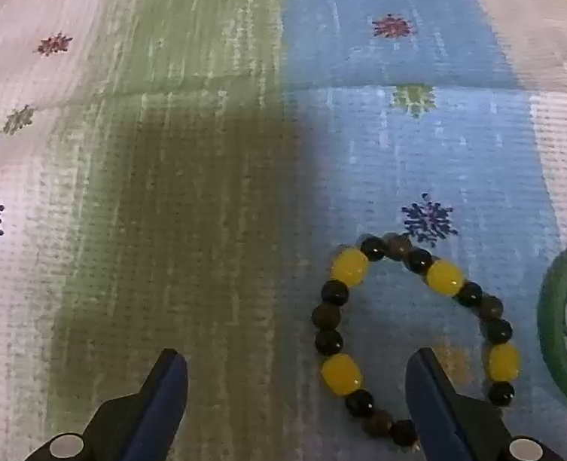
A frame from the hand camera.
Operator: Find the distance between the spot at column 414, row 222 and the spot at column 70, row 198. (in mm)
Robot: about 142 millimetres
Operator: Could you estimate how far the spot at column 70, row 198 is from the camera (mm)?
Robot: about 180 millimetres
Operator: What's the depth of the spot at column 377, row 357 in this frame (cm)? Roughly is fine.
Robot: about 16 centimetres
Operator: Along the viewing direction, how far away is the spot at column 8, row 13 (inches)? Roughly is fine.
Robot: about 9 inches
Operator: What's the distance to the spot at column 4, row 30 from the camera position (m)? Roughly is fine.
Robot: about 0.23 metres
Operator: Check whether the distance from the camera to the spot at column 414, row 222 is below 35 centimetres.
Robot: yep
